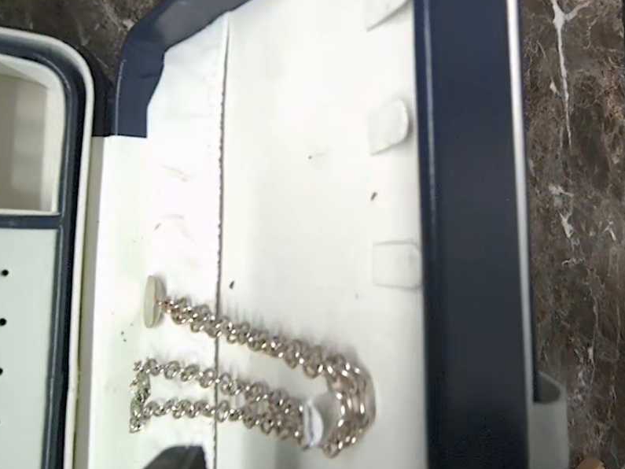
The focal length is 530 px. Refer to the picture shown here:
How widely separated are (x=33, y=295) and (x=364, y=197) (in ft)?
0.472

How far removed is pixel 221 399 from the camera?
0.165 meters

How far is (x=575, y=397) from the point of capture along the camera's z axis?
39.1 centimetres

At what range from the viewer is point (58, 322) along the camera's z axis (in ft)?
0.679

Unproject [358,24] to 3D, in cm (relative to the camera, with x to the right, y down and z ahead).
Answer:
(1.0, -4.3, 11.0)

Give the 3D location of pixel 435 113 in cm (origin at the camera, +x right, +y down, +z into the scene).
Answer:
(2.1, -1.9, 8.5)

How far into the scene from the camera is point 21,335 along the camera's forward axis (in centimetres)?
20.5

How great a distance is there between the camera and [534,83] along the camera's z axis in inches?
15.10

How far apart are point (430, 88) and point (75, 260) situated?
16.3 cm

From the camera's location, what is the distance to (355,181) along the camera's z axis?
112 millimetres

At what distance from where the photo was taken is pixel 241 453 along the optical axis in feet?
0.510

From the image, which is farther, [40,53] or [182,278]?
[40,53]

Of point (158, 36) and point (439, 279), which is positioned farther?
point (158, 36)

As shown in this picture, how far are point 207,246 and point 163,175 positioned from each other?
4.4 cm

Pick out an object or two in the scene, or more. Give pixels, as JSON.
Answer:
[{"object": "jewelry chain", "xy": [245, 392]}]

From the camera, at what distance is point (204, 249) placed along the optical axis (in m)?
0.175

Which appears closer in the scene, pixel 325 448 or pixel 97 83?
pixel 325 448

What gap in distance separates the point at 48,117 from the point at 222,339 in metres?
0.107
